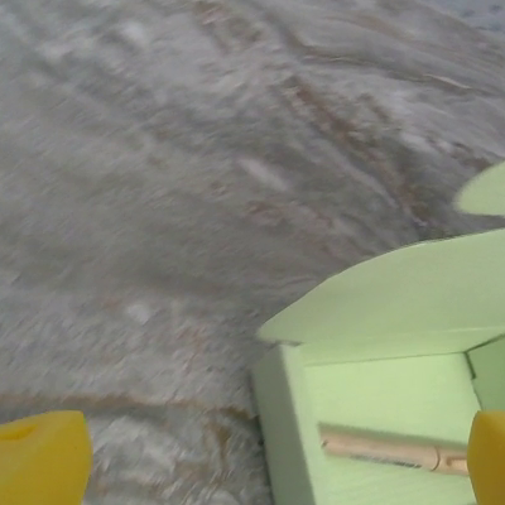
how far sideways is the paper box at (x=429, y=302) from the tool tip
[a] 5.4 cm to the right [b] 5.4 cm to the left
[a]
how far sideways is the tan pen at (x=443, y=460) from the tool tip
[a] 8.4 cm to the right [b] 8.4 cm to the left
[a]
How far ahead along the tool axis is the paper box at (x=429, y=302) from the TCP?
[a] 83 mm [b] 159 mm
[a]
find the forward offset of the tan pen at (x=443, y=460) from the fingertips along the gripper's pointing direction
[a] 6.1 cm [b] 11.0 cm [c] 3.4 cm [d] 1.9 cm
[b]
